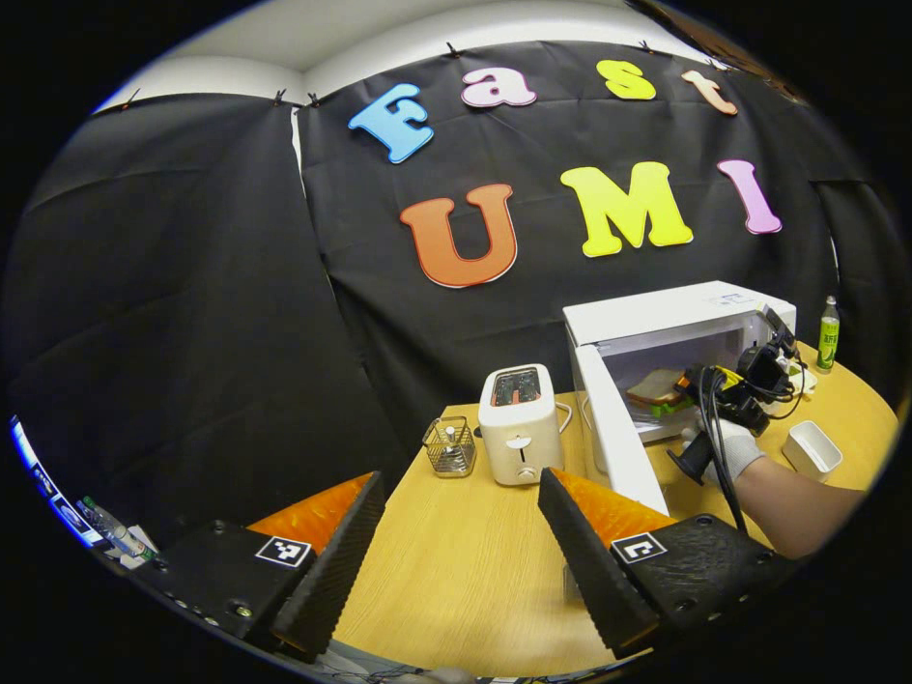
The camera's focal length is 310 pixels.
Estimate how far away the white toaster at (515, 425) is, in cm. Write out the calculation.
True size ≈ 10.9 cm
Opposite edges: (481, 431), (556, 420)
Size in pixels = sqrt((556 - 481)^2 + (431 - 420)^2) = 76 px
Depth = focal length * true size / size in pixels = 310 * 10.9 / 76 = 44.5 cm
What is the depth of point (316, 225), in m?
0.722
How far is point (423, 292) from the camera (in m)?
0.785
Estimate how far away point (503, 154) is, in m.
0.677
